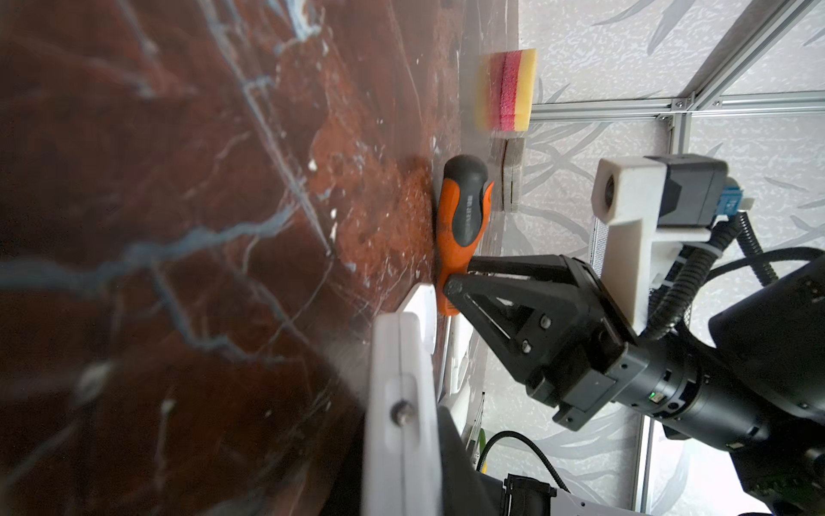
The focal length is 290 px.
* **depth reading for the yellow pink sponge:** 39.7 cm.
